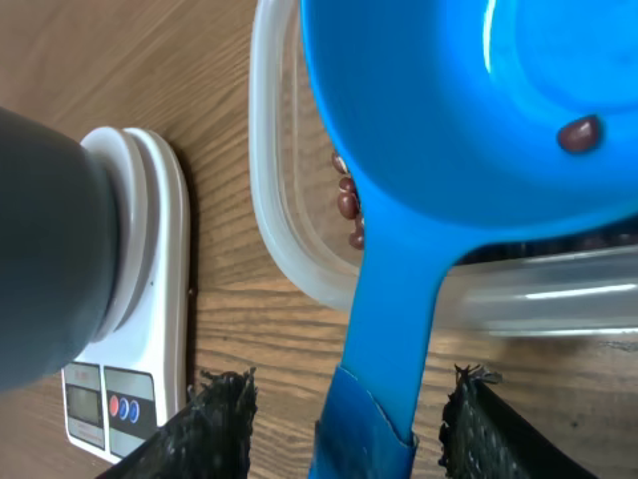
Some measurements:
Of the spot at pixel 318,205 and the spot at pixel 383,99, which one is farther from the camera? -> The spot at pixel 318,205, I'd say.
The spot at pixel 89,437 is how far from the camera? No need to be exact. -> Somewhere near 0.31 metres.
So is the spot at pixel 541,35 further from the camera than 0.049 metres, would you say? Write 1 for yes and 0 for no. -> 1
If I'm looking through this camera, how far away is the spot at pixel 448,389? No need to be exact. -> The spot at pixel 448,389 sits about 0.15 metres away.
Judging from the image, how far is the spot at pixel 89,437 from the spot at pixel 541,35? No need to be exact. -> They're about 0.35 metres apart.
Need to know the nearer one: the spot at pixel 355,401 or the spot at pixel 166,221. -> The nearer one is the spot at pixel 355,401.
